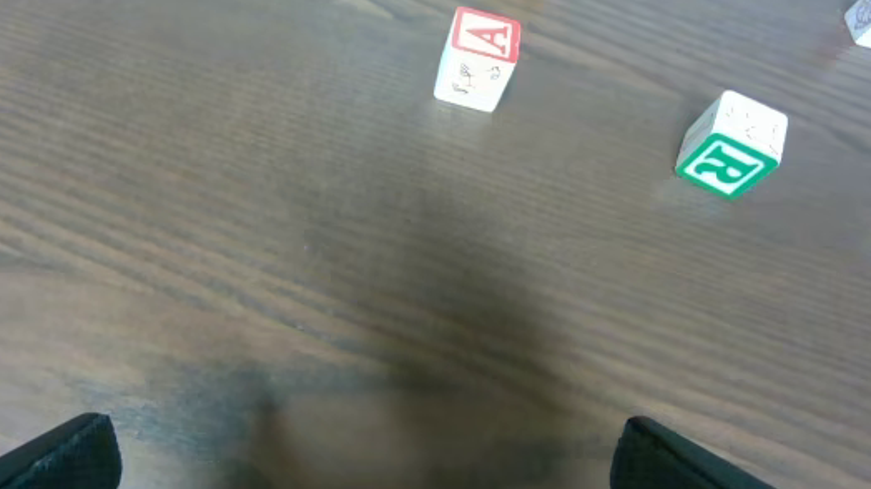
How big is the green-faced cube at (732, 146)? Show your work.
Real size ≈ 4.1 cm
Opposite edges: (713, 189), (754, 102)
Apparent size = √((754 - 713)² + (189 - 102)²) = 96 px
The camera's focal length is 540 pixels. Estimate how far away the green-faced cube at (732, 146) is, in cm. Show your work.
Depth = focal length · real size / apparent size = 540 · 4.1 / 96 = 23.1 cm
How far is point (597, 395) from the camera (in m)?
0.20
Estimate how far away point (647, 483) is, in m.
0.09
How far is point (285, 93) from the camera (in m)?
0.24
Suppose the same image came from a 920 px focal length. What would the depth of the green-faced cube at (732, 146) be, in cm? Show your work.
Depth = focal length · real size / apparent size = 920 · 4.1 / 96 = 39.3 cm
